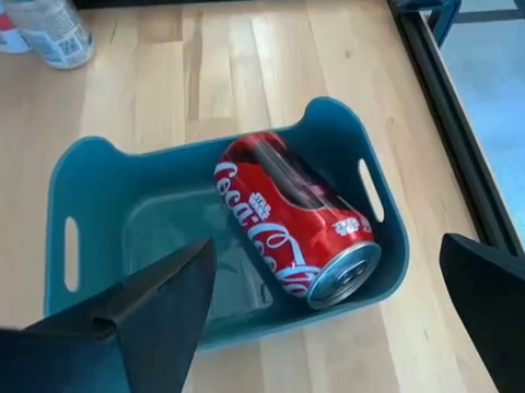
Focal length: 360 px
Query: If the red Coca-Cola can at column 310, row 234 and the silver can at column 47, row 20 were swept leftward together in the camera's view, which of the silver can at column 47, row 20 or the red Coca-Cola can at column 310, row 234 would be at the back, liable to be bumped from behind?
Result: The red Coca-Cola can.
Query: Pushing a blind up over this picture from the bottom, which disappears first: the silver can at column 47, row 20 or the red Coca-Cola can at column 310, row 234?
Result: The red Coca-Cola can.
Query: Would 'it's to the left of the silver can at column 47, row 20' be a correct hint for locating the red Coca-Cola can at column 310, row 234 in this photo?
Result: No.
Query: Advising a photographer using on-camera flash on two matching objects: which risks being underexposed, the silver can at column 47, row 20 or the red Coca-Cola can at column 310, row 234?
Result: The silver can.
